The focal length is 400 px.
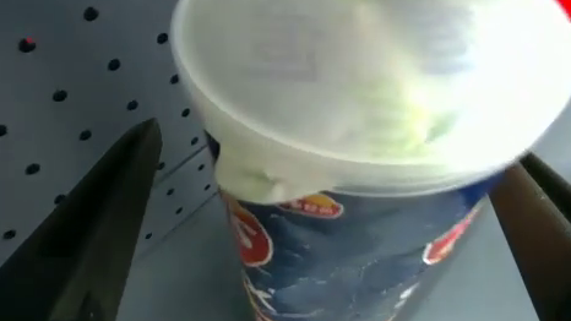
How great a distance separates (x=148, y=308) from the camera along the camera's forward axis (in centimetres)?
26.0

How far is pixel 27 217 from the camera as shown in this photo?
0.684ft

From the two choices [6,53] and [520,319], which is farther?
[520,319]

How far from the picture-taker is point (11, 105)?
17.4 centimetres

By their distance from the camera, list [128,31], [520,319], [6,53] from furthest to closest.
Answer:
[520,319] → [128,31] → [6,53]

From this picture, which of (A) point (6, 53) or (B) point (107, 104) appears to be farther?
(B) point (107, 104)

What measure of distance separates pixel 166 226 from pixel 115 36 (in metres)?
0.14

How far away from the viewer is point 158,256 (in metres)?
0.28

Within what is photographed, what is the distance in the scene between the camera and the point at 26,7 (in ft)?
0.52

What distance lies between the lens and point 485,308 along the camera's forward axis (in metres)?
0.25

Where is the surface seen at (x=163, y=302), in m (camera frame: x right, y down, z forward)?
(-0.078, 0.090, 0.262)

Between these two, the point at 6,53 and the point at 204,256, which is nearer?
the point at 6,53

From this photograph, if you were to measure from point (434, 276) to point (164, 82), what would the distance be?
0.668 ft

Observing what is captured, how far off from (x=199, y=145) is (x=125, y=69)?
0.08m

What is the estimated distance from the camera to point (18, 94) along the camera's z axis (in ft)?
0.57

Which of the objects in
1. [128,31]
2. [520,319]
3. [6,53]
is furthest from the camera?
[520,319]

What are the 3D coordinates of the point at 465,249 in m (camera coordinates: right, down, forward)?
(0.120, 0.059, 0.273)

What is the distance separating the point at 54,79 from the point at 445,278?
247mm

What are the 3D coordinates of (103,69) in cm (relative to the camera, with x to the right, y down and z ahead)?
(-8.7, -4.4, 19.5)

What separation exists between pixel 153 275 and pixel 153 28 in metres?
0.16

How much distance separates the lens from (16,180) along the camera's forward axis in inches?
7.62

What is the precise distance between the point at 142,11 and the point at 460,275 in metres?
0.24

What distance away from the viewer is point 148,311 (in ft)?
0.85
